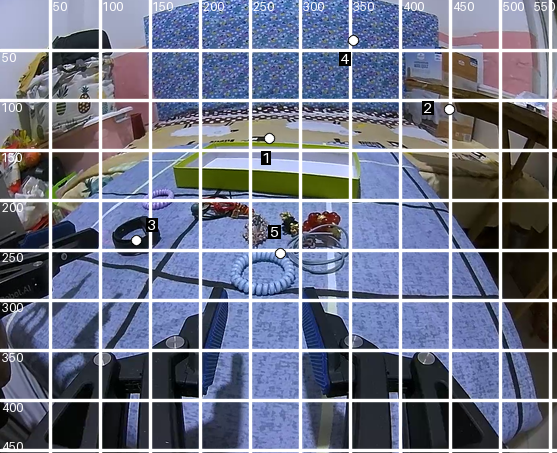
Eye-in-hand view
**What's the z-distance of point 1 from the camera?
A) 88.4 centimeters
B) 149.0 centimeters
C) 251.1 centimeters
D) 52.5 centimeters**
A)

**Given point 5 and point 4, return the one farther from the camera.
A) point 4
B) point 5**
A)

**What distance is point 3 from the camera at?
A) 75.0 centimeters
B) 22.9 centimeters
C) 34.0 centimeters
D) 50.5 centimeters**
B)

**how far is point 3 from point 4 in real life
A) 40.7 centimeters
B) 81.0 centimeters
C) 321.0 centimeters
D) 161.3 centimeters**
D)

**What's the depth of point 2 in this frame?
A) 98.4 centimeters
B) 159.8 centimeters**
A)

